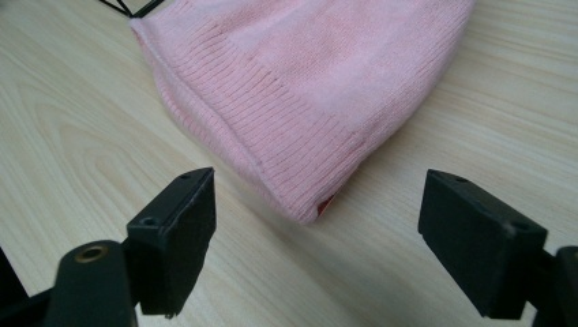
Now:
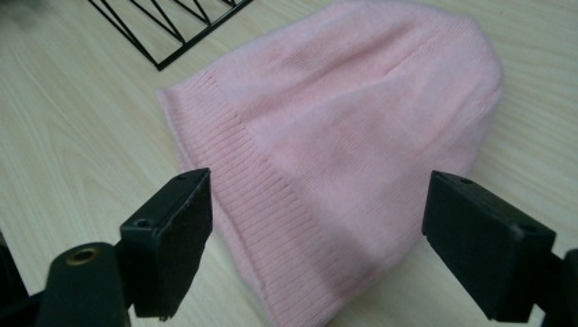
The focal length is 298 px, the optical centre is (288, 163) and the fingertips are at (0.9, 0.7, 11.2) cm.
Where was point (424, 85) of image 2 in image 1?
out of view
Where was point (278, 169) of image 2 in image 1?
[266, 63]
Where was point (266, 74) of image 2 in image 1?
out of view
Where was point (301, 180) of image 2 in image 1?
[291, 72]
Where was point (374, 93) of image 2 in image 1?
out of view
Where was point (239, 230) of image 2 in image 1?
[229, 124]
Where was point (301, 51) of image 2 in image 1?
out of view
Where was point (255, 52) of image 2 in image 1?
out of view
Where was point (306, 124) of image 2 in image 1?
[290, 18]
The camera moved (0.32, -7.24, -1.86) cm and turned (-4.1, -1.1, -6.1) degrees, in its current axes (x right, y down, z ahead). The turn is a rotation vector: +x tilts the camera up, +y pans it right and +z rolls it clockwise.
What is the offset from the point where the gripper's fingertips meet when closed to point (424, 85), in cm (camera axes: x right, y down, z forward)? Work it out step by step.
Match in image 1: out of view, so can't triangulate
Depth ≈ 18.4 cm
Right of the camera = (x − centre x) × depth ÷ focal length = (424 − 288) × 18.4 ÷ 298 = 8.4 cm
Down from the camera = (y − centre y) × depth ÷ focal length = (85 − 163) × 18.4 ÷ 298 = -4.8 cm
From the fingertips = (right, down, depth) − fingertips = (8.4, -4.8, 18.4) − (0.9, 0.7, 11.2) = (7.5, -5.5, 7.2) cm
Between the fingers? no
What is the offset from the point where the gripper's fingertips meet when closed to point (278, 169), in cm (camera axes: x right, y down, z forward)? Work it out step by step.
Match in image 1: (266, 63)
Lens distortion: small
With the camera's turn undone = (266, 63) rotated by (4.1, 1.1, 6.1) degrees = (283, 37)
Parallax in y = 37 − 169 = -132 px
Pixels from centre = 37 − 163 = -126 px
Depth = (focal length × move down − pixels from centre × move ahead) ÷ parallax = (298 × (-7.24) − (-126) × (-1.86)) ÷ (-132) = (-2157.52 − 234.36) ÷ (-132) = -2391.88 ÷ (-132) = 18.1 cm
Right of the camera = (x − centre x) × depth ÷ focal length = (278 − 288) × 18.1 ÷ 298 = -0.6 cm
Down from the camera = (y − centre y) × depth ÷ focal length = (169 − 163) × 18.1 ÷ 298 = 0.4 cm
From the fingertips = (right, down, depth) − fingertips = (-0.6, 0.4, 18.1) − (0.9, 0.7, 11.2) = (-1.5, -0.3, 6.9) cm
Between the fingers? no
